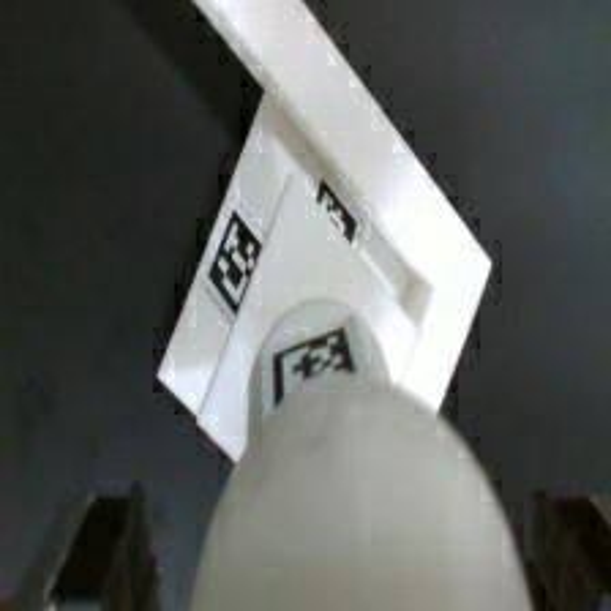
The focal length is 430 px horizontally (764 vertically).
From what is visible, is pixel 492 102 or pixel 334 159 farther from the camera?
pixel 492 102

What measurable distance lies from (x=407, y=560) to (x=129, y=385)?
16.4cm

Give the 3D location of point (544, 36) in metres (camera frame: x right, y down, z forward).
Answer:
(0.120, -0.076, 0.222)

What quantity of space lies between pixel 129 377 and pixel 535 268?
0.21m

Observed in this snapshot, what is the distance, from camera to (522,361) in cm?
23.3

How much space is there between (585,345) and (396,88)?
0.14 m

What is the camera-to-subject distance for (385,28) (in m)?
0.21

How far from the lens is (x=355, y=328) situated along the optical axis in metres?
0.12

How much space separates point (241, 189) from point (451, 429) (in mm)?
131

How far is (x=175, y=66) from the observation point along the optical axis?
19.1 centimetres

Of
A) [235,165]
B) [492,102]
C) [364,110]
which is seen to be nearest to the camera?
[364,110]

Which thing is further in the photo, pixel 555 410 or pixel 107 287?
pixel 555 410

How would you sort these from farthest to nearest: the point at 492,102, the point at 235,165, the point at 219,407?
the point at 492,102 > the point at 235,165 > the point at 219,407

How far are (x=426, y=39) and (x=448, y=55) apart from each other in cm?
1.2

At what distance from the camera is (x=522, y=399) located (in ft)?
0.77

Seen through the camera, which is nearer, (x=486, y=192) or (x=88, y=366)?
(x=88, y=366)

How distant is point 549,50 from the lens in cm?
22.3

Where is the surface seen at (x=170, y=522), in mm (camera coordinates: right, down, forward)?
(-67, 60, 206)

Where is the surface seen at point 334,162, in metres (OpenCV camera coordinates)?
(0.010, -0.033, 0.179)

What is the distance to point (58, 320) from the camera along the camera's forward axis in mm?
191

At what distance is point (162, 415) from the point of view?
202 mm

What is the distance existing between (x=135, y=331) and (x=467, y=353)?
0.17 m

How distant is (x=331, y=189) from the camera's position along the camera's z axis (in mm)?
195
